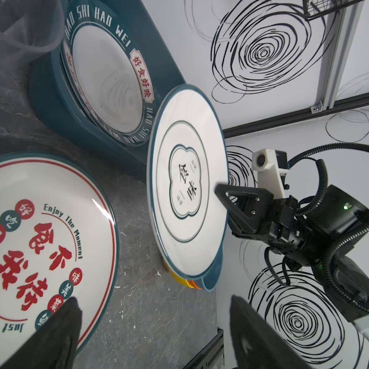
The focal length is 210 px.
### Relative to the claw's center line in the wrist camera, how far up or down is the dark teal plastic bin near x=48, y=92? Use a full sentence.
Looking through the wrist camera, the vertical separation between the gripper's forward line and the dark teal plastic bin near x=48, y=92 is 7.6 cm up.

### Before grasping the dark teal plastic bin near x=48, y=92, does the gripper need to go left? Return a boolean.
true

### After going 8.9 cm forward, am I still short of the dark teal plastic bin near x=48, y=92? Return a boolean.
true

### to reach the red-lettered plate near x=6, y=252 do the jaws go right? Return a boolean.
false

